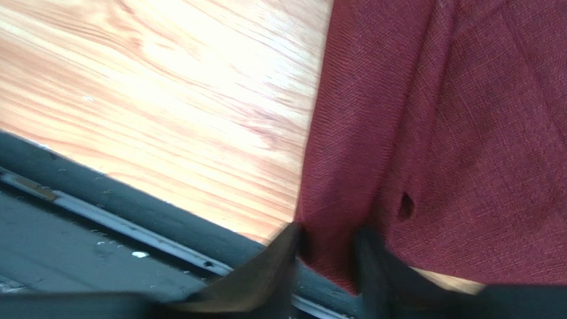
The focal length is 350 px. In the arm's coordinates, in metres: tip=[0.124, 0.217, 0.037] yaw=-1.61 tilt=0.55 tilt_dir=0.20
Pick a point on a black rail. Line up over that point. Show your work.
Black rail: at (111, 223)
Going straight down, the gripper lands at: (326, 232)
Error right in the picture ≈ -0.137 m
Error up in the picture ≈ -0.019 m (as if seen from straight overhead; perspective puts the point's pixel above the landing spot)
Picture right, in the arm's axes = (cos(yaw), sin(yaw)) = (cos(-1.61), sin(-1.61)) = (-0.039, -0.999)
Picture up, in the arm's axes = (-sin(yaw), cos(yaw)) = (0.999, -0.039)
Move = error right × picture right + error up × picture up = -0.137 × (-0.039, -0.999) + (-0.019) × (0.999, -0.039) = (-0.014, 0.138) m
Goal = tip + move = (0.124, 0.217) + (-0.014, 0.138) = (0.110, 0.355) m
Length of the move = √((-0.014)² + 0.138²) = 0.139 m
Lined up to begin with (within 0.02 m)? 0.139 ≥ 0.02, so no
